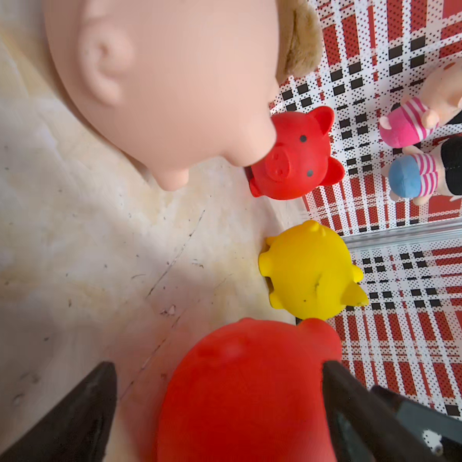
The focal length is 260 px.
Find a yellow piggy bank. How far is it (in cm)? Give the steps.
Pixel: (307, 265)
Endpoints: (273, 286), (350, 257)
Span in pixels = sqrt((350 - 273)^2 + (286 - 257)^2) = 82 px
True span: about 9.6 cm
Depth = focal length * true span / span in pixels = 260 * 9.6 / 82 = 30.4 cm
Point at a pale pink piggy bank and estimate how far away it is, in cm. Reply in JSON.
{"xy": [166, 68], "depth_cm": 8.8}
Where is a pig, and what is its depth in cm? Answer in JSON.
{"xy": [299, 166], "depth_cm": 29.2}
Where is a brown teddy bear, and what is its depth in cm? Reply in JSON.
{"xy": [299, 53], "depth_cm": 25.8}
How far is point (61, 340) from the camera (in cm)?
10.7
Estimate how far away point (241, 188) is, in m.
0.324
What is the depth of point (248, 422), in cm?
9.7
